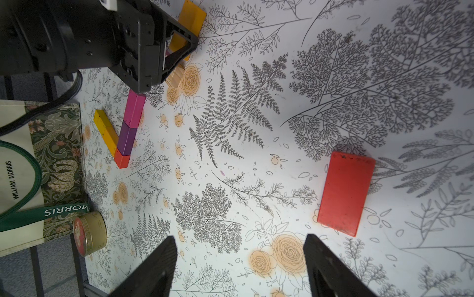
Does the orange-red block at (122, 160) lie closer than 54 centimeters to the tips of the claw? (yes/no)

Yes

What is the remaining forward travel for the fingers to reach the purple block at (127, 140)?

22.6 centimeters

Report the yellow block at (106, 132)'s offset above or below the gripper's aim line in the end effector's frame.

4.2 centimeters down

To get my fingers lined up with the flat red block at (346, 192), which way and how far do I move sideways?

8.5 centimeters right

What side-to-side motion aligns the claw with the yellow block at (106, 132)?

29.0 centimeters left

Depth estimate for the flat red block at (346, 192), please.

13.3 centimeters

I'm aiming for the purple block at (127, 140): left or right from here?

Left

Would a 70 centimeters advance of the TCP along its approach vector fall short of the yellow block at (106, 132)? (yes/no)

No

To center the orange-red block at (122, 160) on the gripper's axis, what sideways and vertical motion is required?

23.6 centimeters left; 7.8 centimeters down

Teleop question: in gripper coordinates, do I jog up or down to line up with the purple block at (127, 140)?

Down

